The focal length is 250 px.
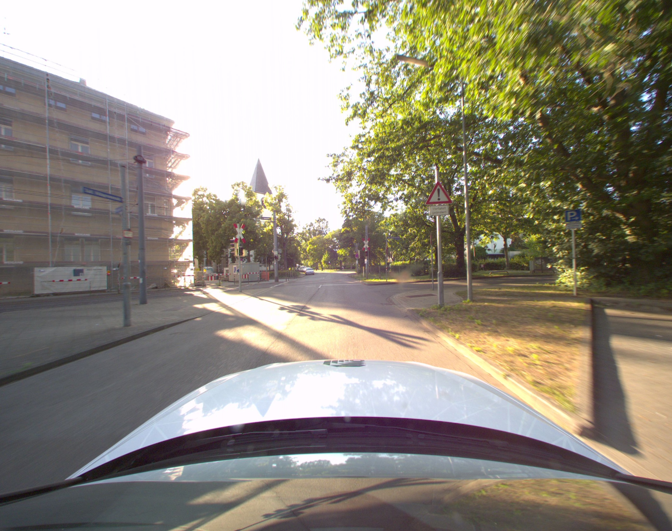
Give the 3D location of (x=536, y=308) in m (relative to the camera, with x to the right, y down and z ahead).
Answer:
(5.44, 1.23, 6.97)

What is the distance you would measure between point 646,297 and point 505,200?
16043 mm

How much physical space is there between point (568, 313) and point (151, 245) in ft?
93.0

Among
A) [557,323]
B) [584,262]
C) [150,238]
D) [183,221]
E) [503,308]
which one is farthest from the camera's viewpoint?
[183,221]

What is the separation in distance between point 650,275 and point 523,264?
27.0m

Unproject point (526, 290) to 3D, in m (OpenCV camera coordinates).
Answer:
(7.96, 1.13, 10.79)

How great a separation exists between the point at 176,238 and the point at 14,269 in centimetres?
964

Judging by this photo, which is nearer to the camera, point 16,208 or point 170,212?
point 16,208

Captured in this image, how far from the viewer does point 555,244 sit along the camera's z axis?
35.4ft

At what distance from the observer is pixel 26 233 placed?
16.6m

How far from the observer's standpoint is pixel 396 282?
18.9 metres

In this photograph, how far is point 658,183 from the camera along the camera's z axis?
7594 mm

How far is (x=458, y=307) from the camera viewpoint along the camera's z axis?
7.96m

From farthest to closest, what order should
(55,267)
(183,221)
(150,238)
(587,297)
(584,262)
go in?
(183,221) > (150,238) > (55,267) > (584,262) > (587,297)

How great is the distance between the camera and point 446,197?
310 inches

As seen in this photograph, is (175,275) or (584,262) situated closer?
(584,262)

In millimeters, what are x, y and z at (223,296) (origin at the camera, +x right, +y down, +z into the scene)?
(-6816, 1868, 14652)

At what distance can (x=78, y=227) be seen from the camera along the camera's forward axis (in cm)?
1951

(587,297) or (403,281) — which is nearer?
(587,297)

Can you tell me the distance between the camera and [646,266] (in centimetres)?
814

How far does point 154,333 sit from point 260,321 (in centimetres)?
263

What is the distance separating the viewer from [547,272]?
21.7 meters

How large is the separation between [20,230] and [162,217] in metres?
8.21
